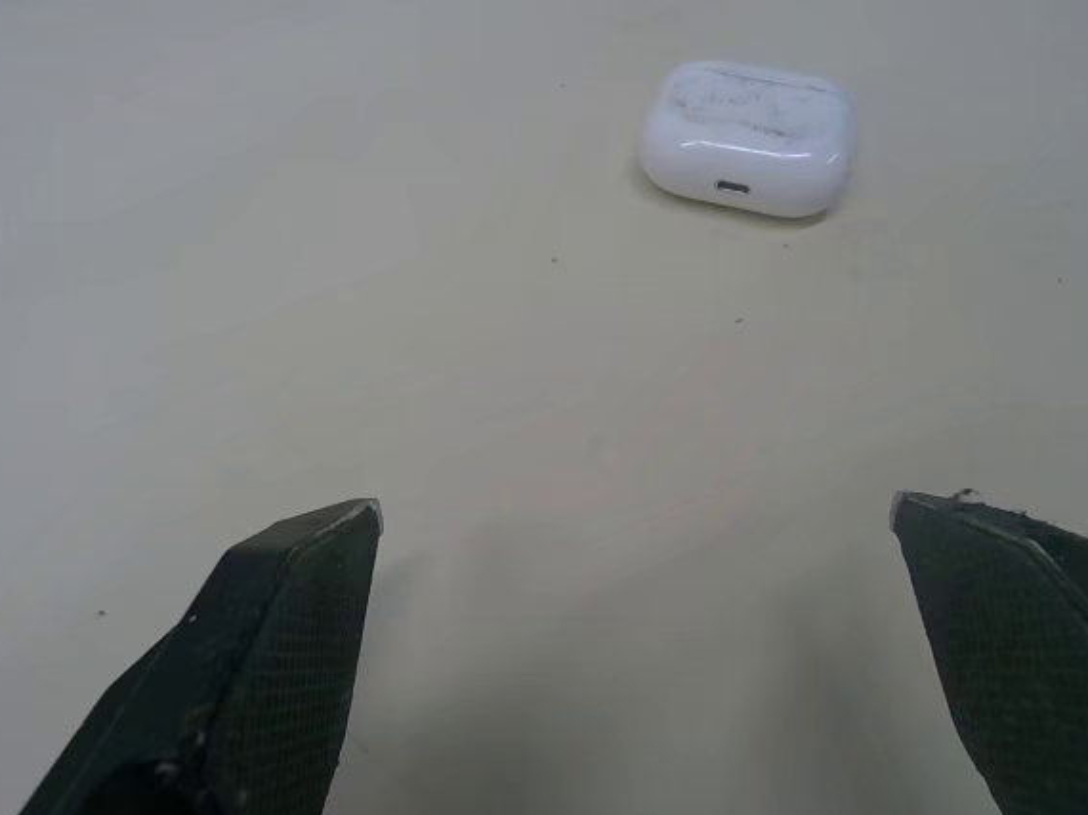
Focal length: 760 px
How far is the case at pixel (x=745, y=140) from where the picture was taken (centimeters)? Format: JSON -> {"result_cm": 16}
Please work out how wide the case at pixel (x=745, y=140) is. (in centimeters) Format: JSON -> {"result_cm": 5}
